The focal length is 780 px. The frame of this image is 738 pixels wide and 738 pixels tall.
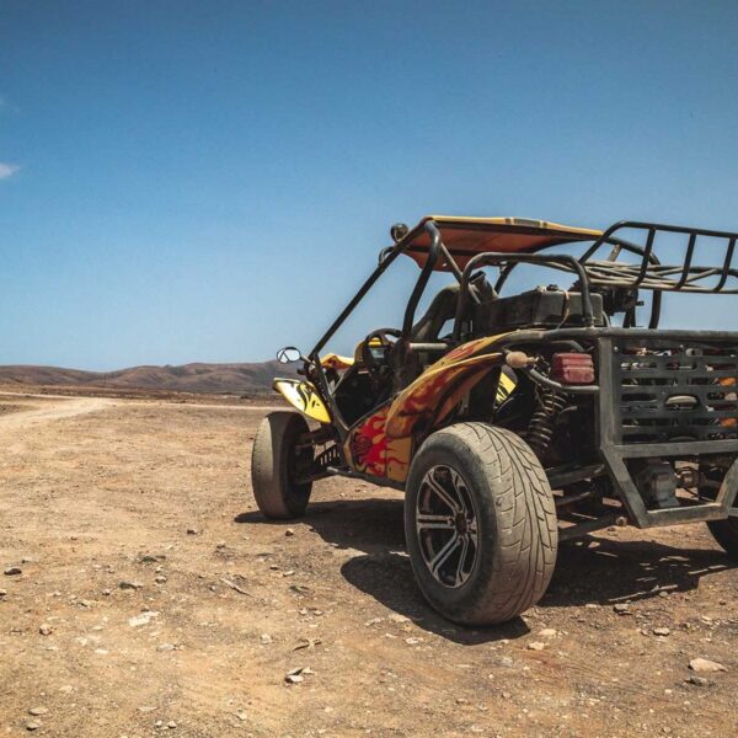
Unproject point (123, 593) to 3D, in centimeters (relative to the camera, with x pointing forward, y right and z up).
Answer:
(400, -125, -115)

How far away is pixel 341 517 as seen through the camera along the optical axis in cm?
654

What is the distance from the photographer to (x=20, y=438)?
11.4 m

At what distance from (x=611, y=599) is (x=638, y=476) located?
0.69 metres

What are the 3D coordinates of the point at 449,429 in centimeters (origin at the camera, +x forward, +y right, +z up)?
(387, 40, -30)

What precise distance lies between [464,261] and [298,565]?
274 centimetres

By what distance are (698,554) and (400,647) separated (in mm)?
2564

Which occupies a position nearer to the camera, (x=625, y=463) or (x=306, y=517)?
(x=625, y=463)

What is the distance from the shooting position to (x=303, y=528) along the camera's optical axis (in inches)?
236

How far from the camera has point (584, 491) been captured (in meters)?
4.31

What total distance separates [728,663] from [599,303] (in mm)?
2067

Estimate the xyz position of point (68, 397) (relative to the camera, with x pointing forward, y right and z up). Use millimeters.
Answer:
(23344, -8963, -862)

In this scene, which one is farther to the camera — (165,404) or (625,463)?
(165,404)

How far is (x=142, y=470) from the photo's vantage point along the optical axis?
904 centimetres

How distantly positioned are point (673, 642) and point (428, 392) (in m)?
1.72

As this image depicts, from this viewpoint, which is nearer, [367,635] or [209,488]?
[367,635]

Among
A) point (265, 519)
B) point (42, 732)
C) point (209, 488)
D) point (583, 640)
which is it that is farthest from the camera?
point (209, 488)

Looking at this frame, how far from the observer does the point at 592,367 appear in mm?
3676

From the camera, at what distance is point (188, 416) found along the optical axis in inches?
628

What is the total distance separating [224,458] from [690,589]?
6.99m

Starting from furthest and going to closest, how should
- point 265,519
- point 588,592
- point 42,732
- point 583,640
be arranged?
1. point 265,519
2. point 588,592
3. point 583,640
4. point 42,732

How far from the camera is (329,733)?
255 centimetres

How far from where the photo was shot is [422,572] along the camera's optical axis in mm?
3904
